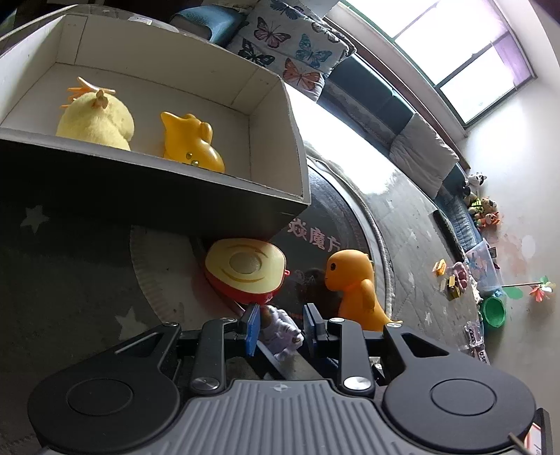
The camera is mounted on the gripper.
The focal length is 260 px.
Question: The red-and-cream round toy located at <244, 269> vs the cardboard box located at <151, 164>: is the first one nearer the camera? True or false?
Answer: False.

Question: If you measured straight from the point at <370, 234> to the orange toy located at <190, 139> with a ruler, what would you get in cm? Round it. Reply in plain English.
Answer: Estimated: 27 cm.

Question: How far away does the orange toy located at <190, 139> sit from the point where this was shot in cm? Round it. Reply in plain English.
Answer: Estimated at 18 cm.

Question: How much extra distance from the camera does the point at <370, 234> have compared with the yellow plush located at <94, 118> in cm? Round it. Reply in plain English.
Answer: Just about 24 cm.

